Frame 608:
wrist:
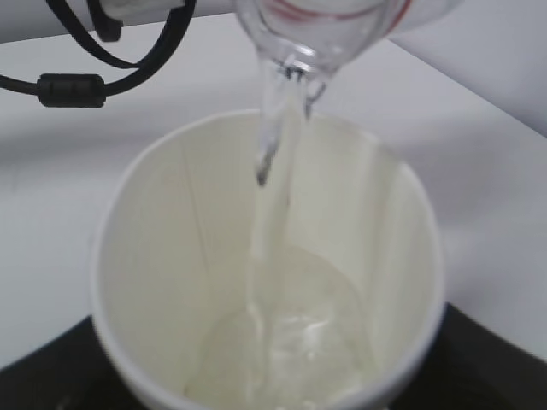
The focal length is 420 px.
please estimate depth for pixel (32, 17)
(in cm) 61.5 centimetres
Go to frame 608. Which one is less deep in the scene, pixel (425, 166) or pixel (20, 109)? pixel (425, 166)
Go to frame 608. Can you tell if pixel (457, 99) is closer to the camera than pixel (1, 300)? nope
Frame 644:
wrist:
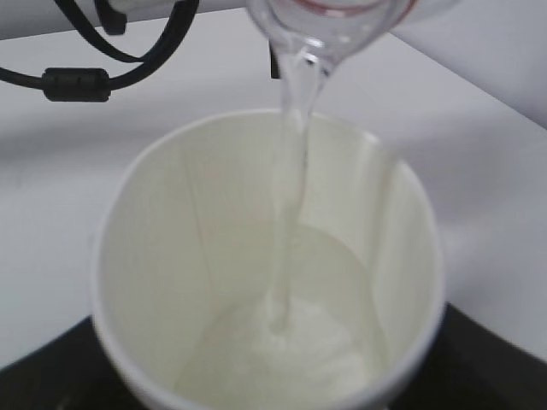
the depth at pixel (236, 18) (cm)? 64.3 centimetres
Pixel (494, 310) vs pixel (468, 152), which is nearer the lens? pixel (494, 310)
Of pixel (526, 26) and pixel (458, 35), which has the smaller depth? pixel (526, 26)
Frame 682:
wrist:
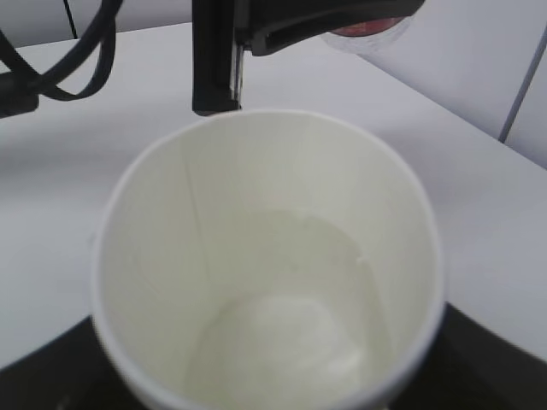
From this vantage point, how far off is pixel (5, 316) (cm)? 24.7 centimetres
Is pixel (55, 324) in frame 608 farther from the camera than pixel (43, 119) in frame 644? nope
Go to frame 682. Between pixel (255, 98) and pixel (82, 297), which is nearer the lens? pixel (82, 297)
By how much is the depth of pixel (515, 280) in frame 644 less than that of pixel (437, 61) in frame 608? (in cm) 24.3 centimetres
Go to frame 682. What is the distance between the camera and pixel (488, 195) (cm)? 32.5 centimetres
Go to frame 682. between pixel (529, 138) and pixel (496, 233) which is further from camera pixel (529, 138)
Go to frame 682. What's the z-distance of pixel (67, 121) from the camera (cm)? 42.9 centimetres
